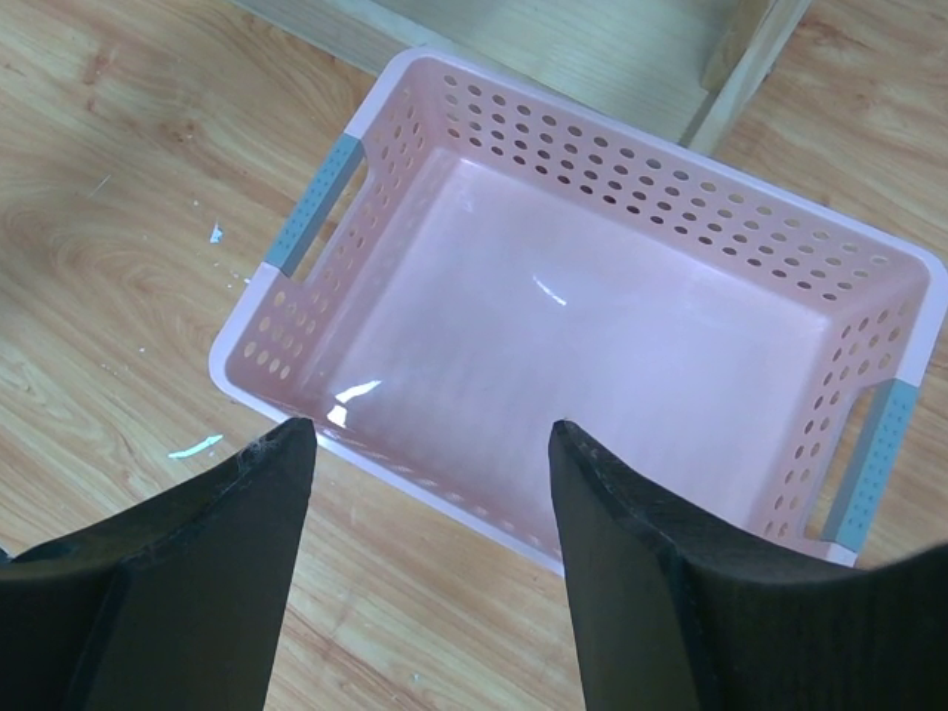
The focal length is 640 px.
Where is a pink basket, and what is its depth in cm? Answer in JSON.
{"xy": [565, 274], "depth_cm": 38.6}
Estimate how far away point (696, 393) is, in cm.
36.4
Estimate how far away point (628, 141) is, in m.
0.32
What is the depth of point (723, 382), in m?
0.36
